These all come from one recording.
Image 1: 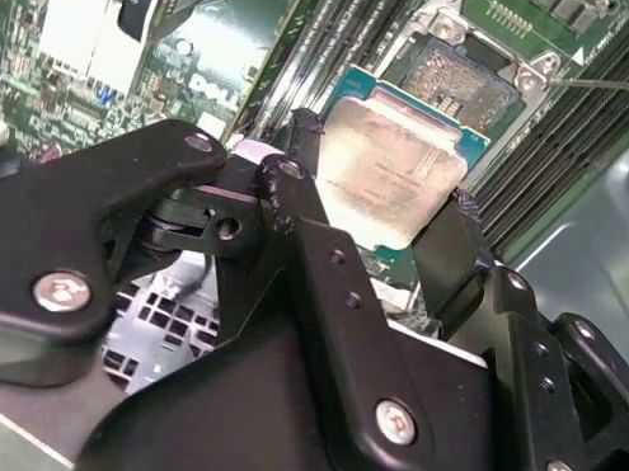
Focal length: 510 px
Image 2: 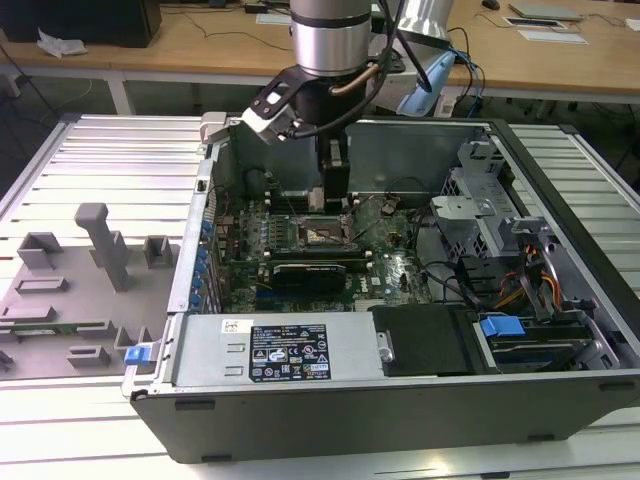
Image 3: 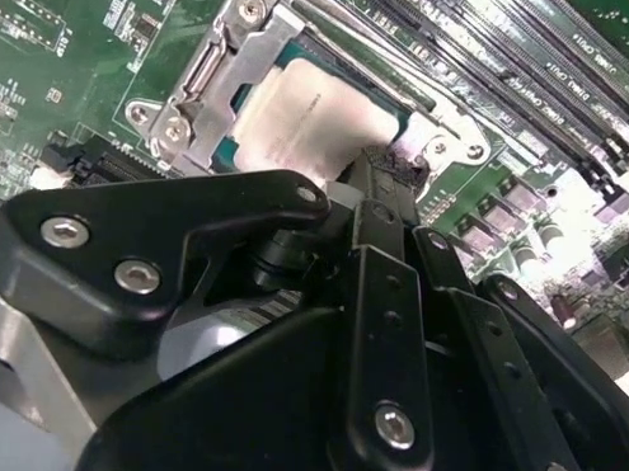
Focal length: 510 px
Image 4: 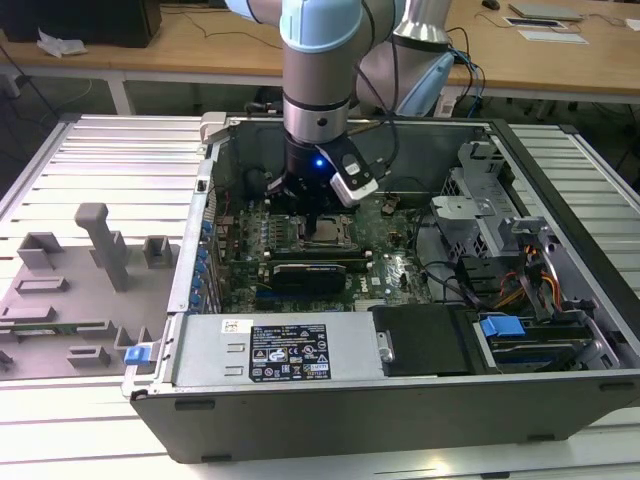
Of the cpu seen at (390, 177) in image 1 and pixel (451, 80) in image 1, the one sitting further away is pixel (451, 80) in image 1.
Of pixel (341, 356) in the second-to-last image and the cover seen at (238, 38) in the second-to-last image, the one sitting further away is the cover seen at (238, 38) in the second-to-last image.
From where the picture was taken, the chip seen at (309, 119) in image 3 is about 15.3 cm away.
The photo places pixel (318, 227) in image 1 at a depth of 9.2 cm.
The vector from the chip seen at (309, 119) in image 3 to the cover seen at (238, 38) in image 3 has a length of 3.1 cm.
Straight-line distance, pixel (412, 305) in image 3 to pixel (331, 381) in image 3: 2.2 cm.
